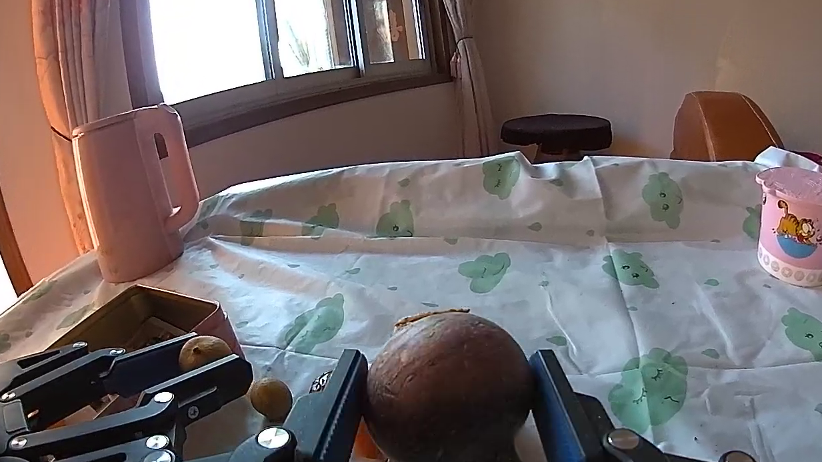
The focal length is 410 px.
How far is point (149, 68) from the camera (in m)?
0.917
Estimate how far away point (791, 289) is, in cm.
25.6
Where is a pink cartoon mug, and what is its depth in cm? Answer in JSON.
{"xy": [790, 196], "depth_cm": 24.3}
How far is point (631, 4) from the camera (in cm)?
184.3
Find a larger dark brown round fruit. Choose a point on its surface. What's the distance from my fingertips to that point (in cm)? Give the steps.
Where the fingertips would meet: at (447, 366), depth ≈ 12.9 cm
Larger dark brown round fruit: at (449, 388), depth ≈ 9.6 cm
Forward = object depth - fingertip depth = 9.6 - 12.9 = -3.3 cm
Right of the fingertips ≈ 0.0 cm
Down from the fingertips ≈ -0.4 cm
Total distance = √(forward² + right² + down²) = √((-3.3)² + 0.0² + (-0.4)²) = 3.3 cm
